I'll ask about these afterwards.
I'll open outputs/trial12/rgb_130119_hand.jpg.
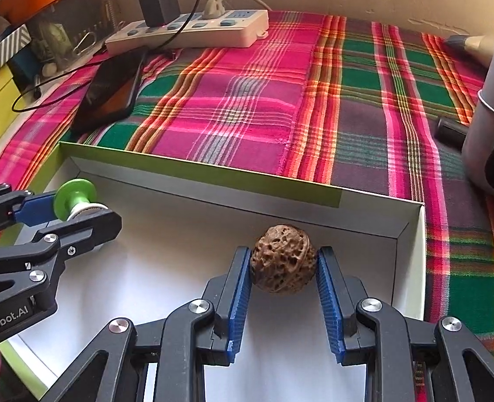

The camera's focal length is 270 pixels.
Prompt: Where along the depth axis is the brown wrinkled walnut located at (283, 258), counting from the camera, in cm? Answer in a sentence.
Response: That's 10.5 cm.

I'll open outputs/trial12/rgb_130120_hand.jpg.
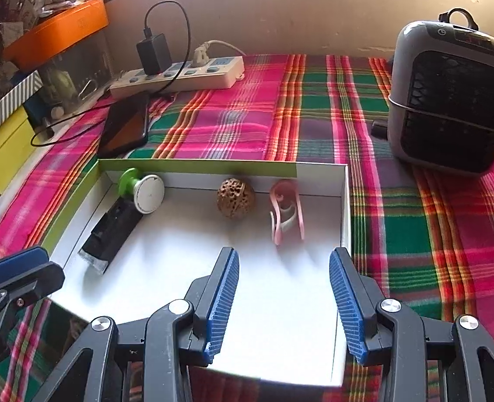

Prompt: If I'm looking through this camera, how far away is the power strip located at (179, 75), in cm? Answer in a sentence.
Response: I'd say 39.0 cm.

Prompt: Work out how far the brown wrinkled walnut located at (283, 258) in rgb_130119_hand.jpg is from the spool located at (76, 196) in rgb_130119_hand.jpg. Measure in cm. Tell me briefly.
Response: About 13.2 cm.

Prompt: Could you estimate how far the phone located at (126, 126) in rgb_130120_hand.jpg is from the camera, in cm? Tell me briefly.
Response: 33.9 cm or so.

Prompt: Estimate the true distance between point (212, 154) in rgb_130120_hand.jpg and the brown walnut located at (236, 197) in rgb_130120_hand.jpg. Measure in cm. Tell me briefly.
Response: Looks like 9.2 cm.

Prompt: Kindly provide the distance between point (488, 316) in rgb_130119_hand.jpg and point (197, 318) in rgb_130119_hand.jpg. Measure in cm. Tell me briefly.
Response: About 14.6 cm.

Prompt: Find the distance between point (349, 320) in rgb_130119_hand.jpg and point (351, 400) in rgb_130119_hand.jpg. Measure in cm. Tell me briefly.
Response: Just about 5.9 cm.

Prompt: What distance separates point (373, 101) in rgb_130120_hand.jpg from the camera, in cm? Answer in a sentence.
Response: It's roughly 30.1 cm from the lens.

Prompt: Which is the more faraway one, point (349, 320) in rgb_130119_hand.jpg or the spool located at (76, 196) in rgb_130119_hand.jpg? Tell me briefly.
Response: Farther: the spool located at (76, 196) in rgb_130119_hand.jpg

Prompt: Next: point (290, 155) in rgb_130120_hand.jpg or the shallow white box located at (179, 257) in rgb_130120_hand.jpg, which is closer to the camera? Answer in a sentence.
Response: The shallow white box located at (179, 257) in rgb_130120_hand.jpg is closer to the camera.

